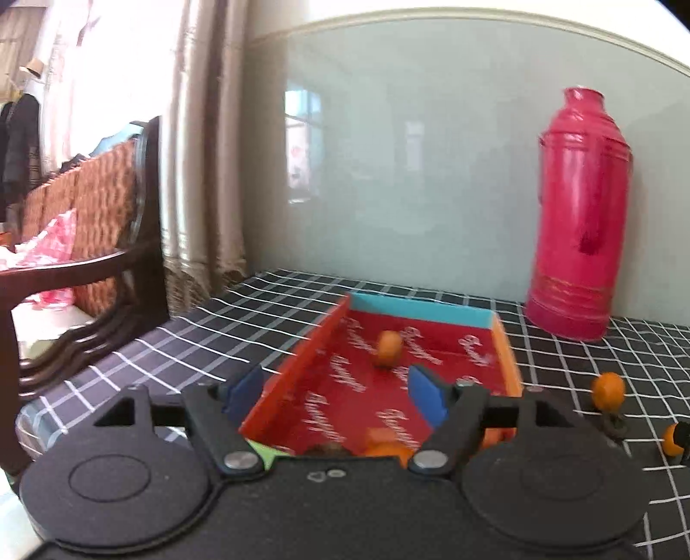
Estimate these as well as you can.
**Give me the depth of the spot at (562, 196). Answer in centimetres. Round it. Use a full sentence.**
The scene depth at the spot at (562, 196) is 33 centimetres.

**Find the depth of the dark-framed wicker bench. Answer in centimetres. Round it. Use a full sentence.**
The dark-framed wicker bench appears at a camera distance of 73 centimetres.

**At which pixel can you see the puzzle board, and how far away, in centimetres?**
No puzzle board in view, so I can't say.

**Is the spot at (189, 277) less than 30 centimetres away from where the picture was taken? True or false?**
false

